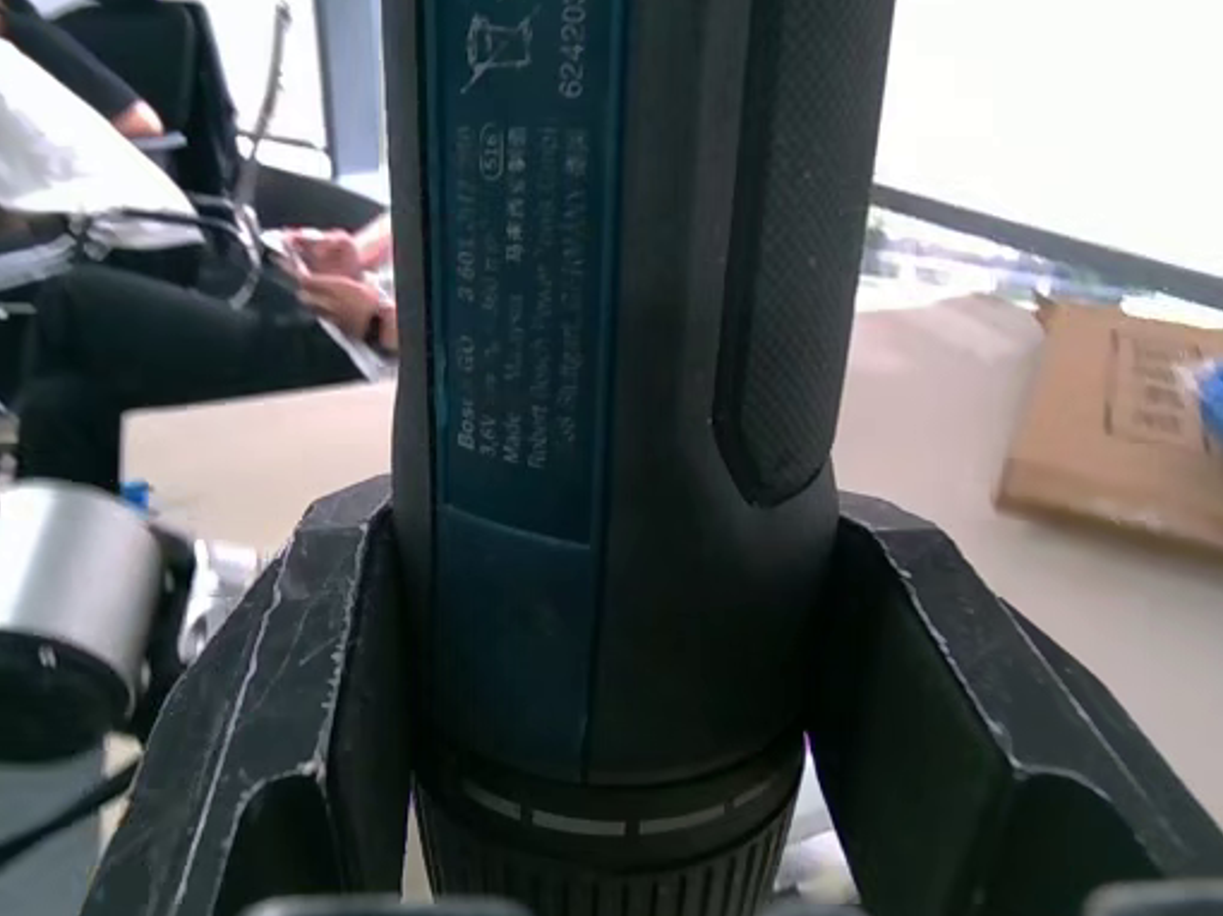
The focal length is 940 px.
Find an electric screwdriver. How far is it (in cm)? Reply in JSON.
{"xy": [636, 22], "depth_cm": 5.6}
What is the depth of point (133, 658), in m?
0.276
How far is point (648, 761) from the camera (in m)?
0.073
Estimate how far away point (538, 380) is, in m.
0.063
